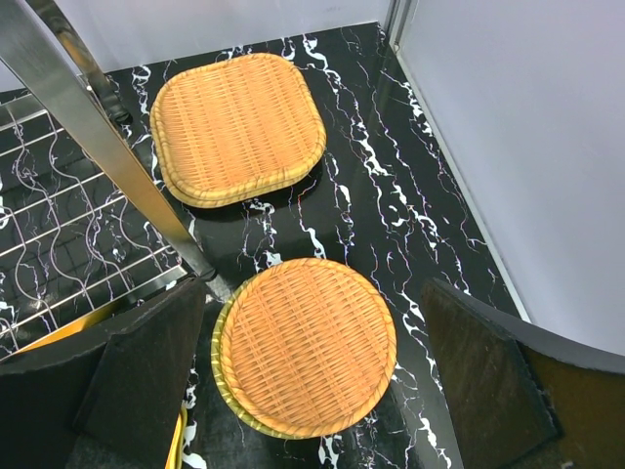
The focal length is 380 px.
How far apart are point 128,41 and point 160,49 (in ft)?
0.141

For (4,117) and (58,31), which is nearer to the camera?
(58,31)

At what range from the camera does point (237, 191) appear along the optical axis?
1.500 ft

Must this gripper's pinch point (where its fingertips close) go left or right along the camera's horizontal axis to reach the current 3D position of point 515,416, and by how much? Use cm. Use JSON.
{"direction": "right", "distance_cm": 4.4}

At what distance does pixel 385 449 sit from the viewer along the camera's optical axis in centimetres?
39.3

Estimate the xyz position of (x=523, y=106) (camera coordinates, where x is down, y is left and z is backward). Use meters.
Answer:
(-0.138, -0.218, -0.399)

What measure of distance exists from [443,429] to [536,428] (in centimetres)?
38.1

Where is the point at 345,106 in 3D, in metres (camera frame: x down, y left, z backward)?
(-0.189, -0.041, -0.549)

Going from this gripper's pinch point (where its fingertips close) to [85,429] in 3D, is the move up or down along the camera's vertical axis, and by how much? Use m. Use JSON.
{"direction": "down", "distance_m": 0.018}

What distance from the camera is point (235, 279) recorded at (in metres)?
0.451

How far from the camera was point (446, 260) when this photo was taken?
18.53 inches

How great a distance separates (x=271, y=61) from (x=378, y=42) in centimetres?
18.7

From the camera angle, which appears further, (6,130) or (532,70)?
(6,130)

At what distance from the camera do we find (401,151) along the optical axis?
52.5cm

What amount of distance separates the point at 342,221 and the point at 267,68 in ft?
0.773

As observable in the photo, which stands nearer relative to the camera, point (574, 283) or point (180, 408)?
point (180, 408)

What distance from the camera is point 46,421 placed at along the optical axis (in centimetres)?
6.3

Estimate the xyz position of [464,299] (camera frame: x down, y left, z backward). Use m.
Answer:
(0.018, -0.045, -0.116)

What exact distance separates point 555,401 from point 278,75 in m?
0.525

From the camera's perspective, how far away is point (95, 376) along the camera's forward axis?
0.077 metres

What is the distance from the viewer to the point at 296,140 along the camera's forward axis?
1.599 feet

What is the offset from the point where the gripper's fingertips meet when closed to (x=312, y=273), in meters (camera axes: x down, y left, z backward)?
(0.019, 0.003, -0.275)

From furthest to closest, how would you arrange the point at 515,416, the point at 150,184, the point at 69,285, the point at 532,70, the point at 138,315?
the point at 69,285 > the point at 532,70 > the point at 150,184 > the point at 138,315 > the point at 515,416

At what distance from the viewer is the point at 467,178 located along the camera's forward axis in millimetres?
515

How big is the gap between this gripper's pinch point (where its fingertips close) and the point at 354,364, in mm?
271

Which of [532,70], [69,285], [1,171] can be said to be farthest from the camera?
[1,171]

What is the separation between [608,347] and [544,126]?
0.745 feet
